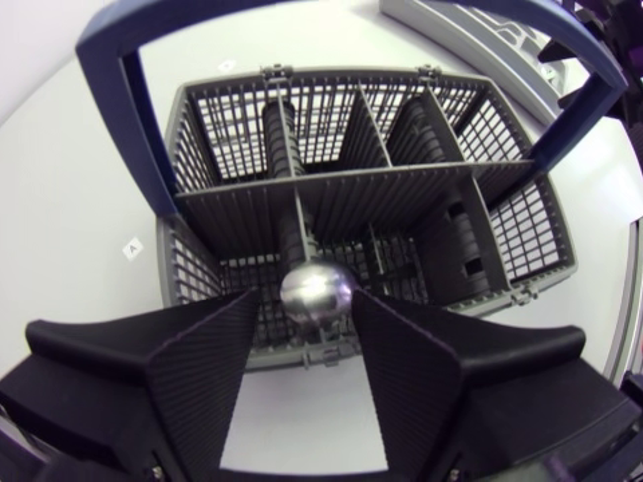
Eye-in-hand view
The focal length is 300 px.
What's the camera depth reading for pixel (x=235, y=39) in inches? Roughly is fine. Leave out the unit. 13
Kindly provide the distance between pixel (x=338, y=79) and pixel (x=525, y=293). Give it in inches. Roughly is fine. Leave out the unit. 6
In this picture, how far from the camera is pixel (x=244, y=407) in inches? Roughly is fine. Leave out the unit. 8
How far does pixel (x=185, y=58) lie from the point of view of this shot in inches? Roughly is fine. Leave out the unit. 12
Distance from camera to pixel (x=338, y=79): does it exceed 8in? No
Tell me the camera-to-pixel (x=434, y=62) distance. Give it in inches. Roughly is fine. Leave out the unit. 14
